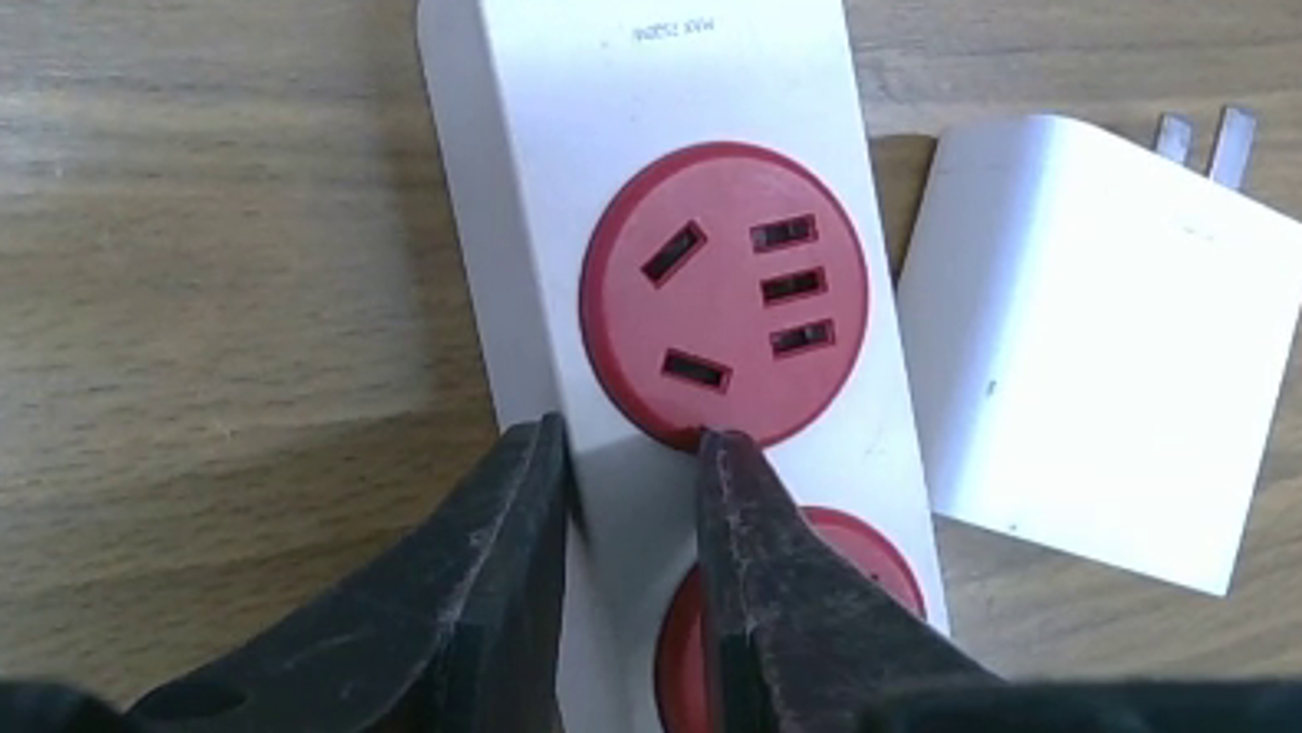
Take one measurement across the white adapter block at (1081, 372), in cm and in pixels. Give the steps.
True size ≈ 5.5 cm
Edges: (1037, 541), (1140, 147)
Size in the image = √((1140 - 1037)² + (541 - 147)²) = 407 px
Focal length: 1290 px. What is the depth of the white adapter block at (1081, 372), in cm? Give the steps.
Distance from the camera = focal length · true size / size in the image = 1290 · 5.5 / 407 = 17.4 cm
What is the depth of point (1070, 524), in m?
0.171
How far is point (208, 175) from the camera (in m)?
0.155
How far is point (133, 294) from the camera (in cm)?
15.2
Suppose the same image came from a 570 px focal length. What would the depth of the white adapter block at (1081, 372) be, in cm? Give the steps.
Distance from the camera = focal length · true size / size in the image = 570 · 5.5 / 407 = 7.7 cm
